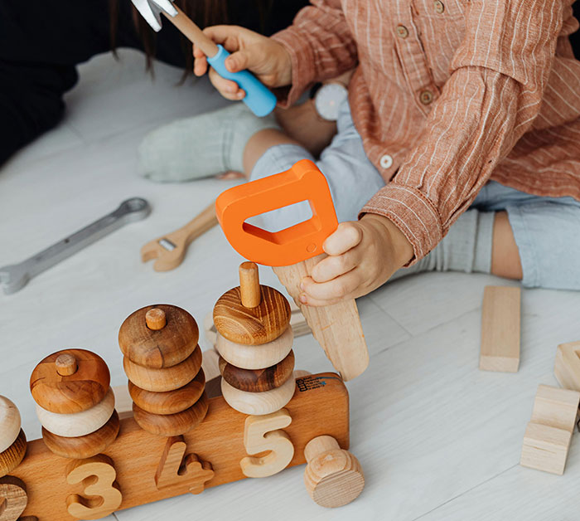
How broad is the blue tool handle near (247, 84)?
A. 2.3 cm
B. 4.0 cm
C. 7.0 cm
A.

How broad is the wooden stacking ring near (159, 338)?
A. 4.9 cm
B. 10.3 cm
A.

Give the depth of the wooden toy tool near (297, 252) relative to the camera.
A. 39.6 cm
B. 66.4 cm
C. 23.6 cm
B.

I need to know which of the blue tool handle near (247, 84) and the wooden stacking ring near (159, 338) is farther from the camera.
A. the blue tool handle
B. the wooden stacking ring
A.

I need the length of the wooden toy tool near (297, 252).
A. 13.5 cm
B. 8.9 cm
A.

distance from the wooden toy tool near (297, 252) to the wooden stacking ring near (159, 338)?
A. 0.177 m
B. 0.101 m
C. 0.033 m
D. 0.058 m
B.

